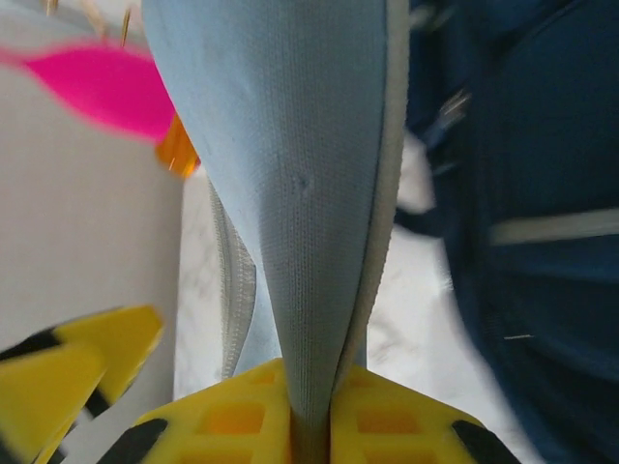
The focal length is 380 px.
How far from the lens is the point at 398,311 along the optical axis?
31.6 centimetres

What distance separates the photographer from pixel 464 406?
26.7cm

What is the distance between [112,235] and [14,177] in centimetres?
16.9

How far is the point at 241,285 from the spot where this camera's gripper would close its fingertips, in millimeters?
52

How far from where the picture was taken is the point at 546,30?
189 mm

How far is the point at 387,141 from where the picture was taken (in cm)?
6.1

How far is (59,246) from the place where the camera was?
2.078ft

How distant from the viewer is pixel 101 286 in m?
0.672

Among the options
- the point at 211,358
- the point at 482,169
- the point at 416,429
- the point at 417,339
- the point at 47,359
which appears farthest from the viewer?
the point at 211,358

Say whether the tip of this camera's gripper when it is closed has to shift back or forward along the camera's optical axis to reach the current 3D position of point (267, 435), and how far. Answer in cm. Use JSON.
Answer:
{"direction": "back", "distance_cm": 3.4}

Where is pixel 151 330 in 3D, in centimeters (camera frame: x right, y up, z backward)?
(-9.5, -5.7, -22.8)

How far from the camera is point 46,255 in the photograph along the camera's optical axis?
622mm

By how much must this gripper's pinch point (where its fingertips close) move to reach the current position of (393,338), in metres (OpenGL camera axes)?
(0.070, -0.051, -0.225)

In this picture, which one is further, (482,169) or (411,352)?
(411,352)

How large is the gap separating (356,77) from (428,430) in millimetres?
57

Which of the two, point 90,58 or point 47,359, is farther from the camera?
point 90,58

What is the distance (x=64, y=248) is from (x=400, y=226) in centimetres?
58.8

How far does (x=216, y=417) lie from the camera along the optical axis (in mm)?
69

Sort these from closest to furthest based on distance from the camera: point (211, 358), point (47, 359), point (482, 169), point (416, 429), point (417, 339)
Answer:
point (416, 429) → point (47, 359) → point (482, 169) → point (417, 339) → point (211, 358)

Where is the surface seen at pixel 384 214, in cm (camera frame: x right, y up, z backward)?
(1.3, 0.4, -6.4)

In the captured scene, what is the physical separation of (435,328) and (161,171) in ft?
2.075

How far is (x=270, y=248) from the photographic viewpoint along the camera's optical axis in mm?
64

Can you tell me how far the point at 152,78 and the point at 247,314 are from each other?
297 millimetres

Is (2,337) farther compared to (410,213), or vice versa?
(2,337)

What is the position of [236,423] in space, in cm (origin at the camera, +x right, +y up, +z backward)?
(-1.4, -3.5, -7.0)

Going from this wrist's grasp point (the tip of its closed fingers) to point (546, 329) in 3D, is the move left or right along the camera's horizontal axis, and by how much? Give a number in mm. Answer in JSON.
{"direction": "right", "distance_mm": 126}
